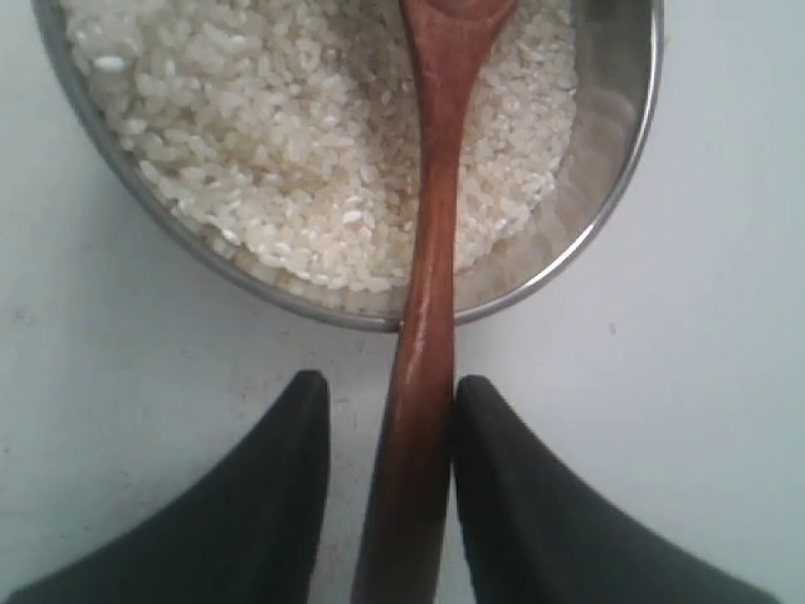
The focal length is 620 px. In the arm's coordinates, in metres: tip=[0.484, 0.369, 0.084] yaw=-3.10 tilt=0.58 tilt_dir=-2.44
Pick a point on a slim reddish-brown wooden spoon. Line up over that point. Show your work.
Slim reddish-brown wooden spoon: pixel (450, 32)
Spot straight below the gripper: (398, 439)
Offset right in the image ≈ 0.005 m
Offset up in the image ≈ 0.077 m
Image right, in the arm's axes = (cos(yaw), sin(yaw)) = (cos(-3.10), sin(-3.10)) = (-0.999, -0.042)
Image up, in the arm's axes = (-sin(yaw), cos(yaw)) = (0.042, -0.999)
Move = offset right · image right + offset up · image up = 0.005 · (-0.999, -0.042) + 0.077 · (0.042, -0.999) = (-0.002, -0.077) m
New position = tip + move = (0.484, 0.369) + (-0.002, -0.077) = (0.482, 0.292) m
Length of the move = √((-0.002)² + (-0.077)²) = 0.077 m
Lined up to begin with (within 0.02 m)? 0.077 ≥ 0.02, so no
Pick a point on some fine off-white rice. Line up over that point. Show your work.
Fine off-white rice: pixel (311, 72)
Spot straight below the gripper: (398, 439)
Offset right in the image ≈ -0.010 m
Offset up in the image ≈ 0.075 m
Image right, in the arm's axes = (cos(yaw), sin(yaw)) = (cos(-3.10), sin(-3.10)) = (-0.999, -0.042)
Image up, in the arm's axes = (-sin(yaw), cos(yaw)) = (0.042, -0.999)
Move = offset right · image right + offset up · image up = -0.010 · (-0.999, -0.042) + 0.075 · (0.042, -0.999) = (0.013, -0.075) m
New position = tip + move = (0.484, 0.369) + (0.013, -0.075) = (0.497, 0.294) m
Length of the move = √(0.013² + (-0.075)²) = 0.076 m
Lined up to begin with (within 0.02 m)? 0.076 ≥ 0.02, so no
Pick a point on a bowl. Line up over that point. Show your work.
Bowl: pixel (619, 32)
Spot straight below the gripper: (398, 439)
Offset right in the image ≈ 0.066 m
Offset up in the image ≈ 0.093 m
Image right, in the arm's axes = (cos(yaw), sin(yaw)) = (cos(-3.10), sin(-3.10)) = (-0.999, -0.042)
Image up, in the arm's axes = (-sin(yaw), cos(yaw)) = (0.042, -0.999)
Move = offset right · image right + offset up · image up = 0.066 · (-0.999, -0.042) + 0.093 · (0.042, -0.999) = (-0.062, -0.096) m
New position = tip + move = (0.484, 0.369) + (-0.062, -0.096) = (0.422, 0.273) m
Length of the move = √((-0.062)² + (-0.096)²) = 0.114 m
Lined up to begin with (within 0.02 m)? 0.114 ≥ 0.02, so no
